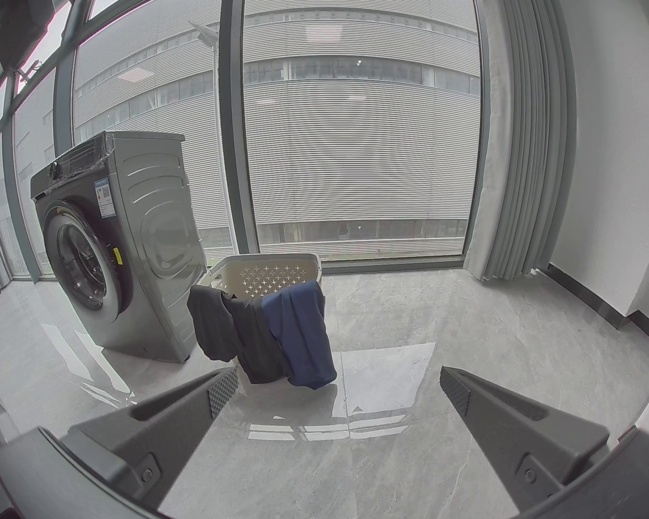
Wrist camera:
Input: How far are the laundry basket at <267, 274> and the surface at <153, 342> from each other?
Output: About 0.514 m.
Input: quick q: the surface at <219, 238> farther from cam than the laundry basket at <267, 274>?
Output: Yes.
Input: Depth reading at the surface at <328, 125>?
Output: About 1.064 m.
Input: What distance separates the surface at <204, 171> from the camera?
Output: About 1.110 m.
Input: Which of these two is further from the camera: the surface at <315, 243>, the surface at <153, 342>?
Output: The surface at <315, 243>.
